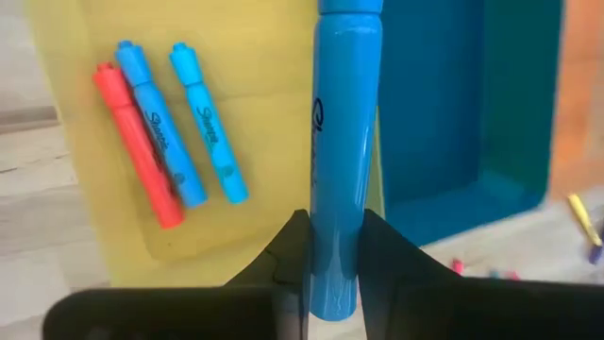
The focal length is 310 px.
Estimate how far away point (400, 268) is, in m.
0.065
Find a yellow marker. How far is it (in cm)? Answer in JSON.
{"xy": [576, 202], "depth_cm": 44.3}
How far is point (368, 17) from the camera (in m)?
0.071
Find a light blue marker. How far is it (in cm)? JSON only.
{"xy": [183, 57], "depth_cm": 20.7}
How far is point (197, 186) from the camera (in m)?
0.230
